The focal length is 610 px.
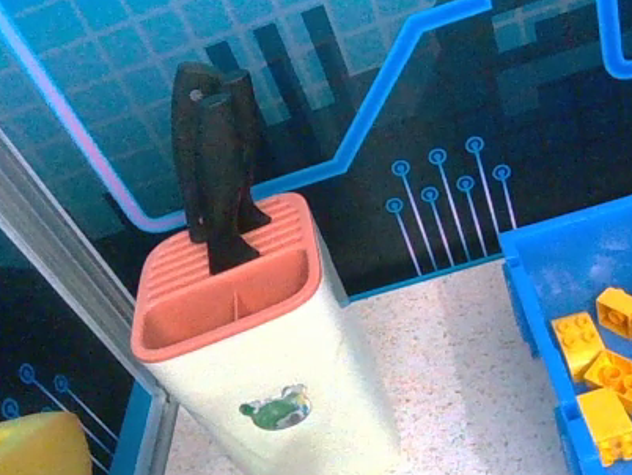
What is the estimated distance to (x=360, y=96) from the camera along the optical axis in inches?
21.47

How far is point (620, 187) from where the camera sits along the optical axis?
0.598 metres

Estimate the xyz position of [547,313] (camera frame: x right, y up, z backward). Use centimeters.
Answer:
(20.0, -6.6, -51.4)

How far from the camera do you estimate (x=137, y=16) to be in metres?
0.507

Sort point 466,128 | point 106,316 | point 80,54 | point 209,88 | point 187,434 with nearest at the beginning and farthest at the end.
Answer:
point 209,88
point 80,54
point 466,128
point 187,434
point 106,316

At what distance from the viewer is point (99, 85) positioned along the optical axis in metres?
0.543

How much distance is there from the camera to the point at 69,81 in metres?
0.541

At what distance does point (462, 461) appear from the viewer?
471 millimetres

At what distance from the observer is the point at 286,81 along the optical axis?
1.765 feet

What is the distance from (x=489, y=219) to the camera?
0.622 meters

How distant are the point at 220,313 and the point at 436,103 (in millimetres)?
272

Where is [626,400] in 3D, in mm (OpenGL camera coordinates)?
(227, -119, -429)

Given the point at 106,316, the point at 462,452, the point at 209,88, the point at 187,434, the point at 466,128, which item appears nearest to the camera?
the point at 209,88

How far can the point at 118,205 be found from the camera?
0.617 m

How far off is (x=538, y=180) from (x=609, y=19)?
0.164m

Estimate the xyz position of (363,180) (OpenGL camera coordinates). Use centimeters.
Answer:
(4.8, 5.6, -59.6)

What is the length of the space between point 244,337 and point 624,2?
1.356ft

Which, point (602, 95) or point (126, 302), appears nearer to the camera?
point (602, 95)

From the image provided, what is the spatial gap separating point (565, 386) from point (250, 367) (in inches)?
7.72

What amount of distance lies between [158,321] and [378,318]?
0.862 feet

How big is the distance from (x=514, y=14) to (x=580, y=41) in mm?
66

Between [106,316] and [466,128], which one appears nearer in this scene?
[466,128]

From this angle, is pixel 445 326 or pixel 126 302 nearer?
pixel 445 326
